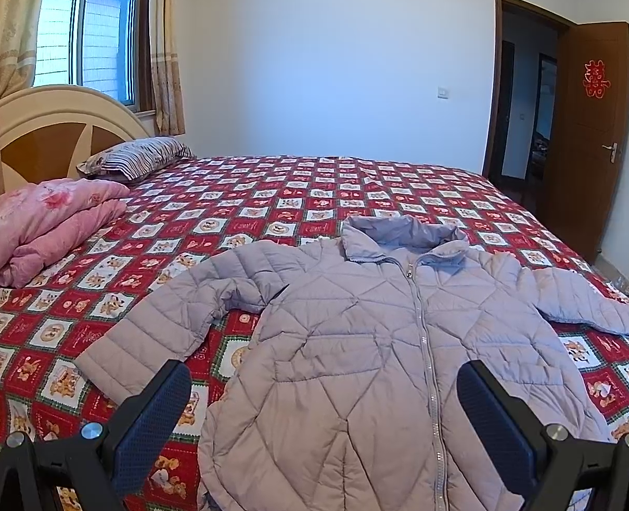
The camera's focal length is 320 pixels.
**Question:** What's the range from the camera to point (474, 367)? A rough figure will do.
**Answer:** 10 cm or so.

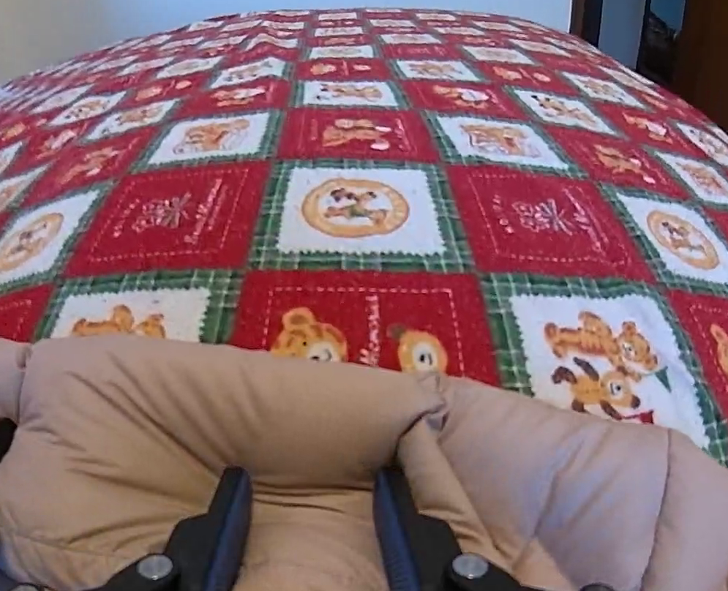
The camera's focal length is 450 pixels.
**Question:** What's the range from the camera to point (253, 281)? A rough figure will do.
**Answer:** 18 cm or so.

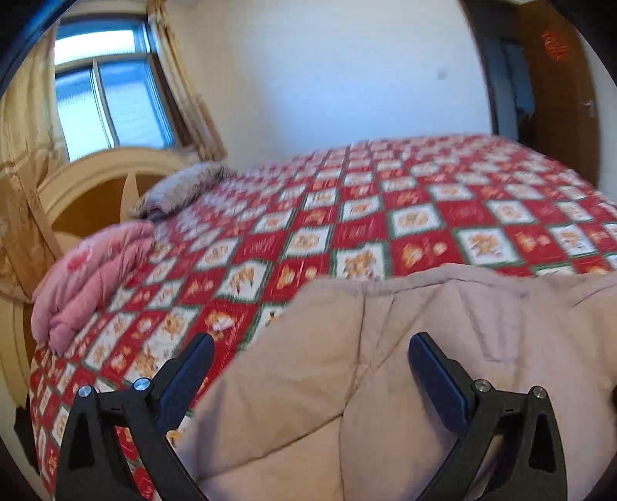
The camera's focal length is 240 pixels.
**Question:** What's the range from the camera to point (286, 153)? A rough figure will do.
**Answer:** 195 cm or so.

